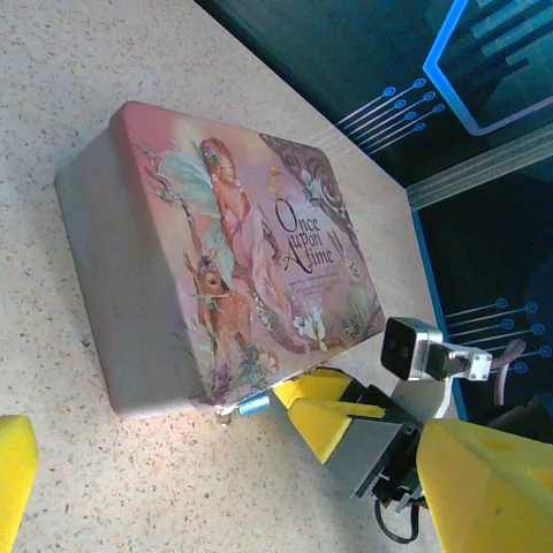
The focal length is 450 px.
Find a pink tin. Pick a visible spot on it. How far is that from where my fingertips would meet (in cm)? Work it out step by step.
Where the fingertips would meet: pixel (226, 440), depth ~ 9.3 cm
Pink tin: pixel (226, 281), depth ~ 26.2 cm
Forward = object depth - fingertip depth = 26.2 - 9.3 = 16.9 cm
Right of the fingertips ~ 0.2 cm
Down from the fingertips ~ -3.1 cm
Straight-line distance = sqrt(forward**2 + right**2 + down**2) = sqrt(16.9**2 + 0.2**2 + (-3.1)**2) = 17.2 cm
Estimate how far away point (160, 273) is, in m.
0.235
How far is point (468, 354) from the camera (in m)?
0.311
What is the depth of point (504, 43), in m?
0.612
